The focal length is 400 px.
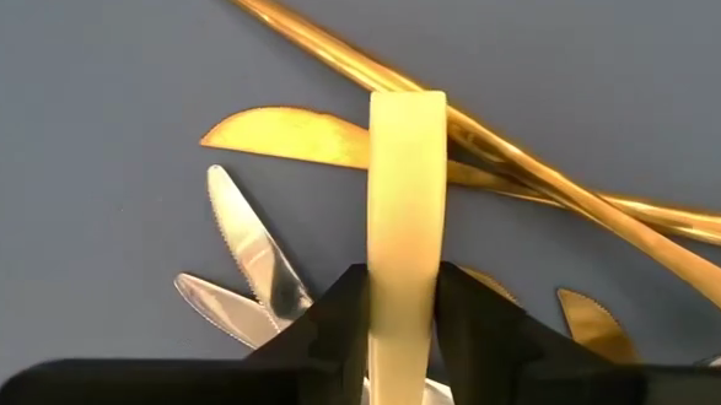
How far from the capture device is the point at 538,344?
0.206ft

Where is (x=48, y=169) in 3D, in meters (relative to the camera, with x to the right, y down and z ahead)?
(-0.101, -0.011, 0.128)

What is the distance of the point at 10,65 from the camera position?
0.419ft

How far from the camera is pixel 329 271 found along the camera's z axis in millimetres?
117

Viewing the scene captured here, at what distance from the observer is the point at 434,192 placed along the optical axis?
0.092 meters

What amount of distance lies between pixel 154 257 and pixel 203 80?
57 millimetres

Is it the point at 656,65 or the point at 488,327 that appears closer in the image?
the point at 488,327

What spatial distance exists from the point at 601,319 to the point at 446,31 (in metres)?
0.089

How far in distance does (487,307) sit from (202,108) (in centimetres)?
9.7

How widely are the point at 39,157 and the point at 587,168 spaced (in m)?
0.166

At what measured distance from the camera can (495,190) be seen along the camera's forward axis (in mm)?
107

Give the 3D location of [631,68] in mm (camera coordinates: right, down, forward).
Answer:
(71, -35, 103)

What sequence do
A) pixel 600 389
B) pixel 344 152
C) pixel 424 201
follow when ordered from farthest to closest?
pixel 344 152 > pixel 424 201 > pixel 600 389

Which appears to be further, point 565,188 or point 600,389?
point 565,188

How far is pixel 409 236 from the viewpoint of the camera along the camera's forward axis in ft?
0.307

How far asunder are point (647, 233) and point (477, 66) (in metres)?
0.060

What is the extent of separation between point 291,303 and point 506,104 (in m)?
0.083

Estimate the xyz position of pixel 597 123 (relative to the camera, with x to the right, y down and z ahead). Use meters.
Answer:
(0.063, -0.021, 0.105)

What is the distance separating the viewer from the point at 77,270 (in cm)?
12.9

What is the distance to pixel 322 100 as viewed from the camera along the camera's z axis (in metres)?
0.114

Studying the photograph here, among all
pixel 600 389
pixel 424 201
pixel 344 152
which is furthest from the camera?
pixel 344 152

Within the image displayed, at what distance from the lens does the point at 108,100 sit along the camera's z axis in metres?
0.124
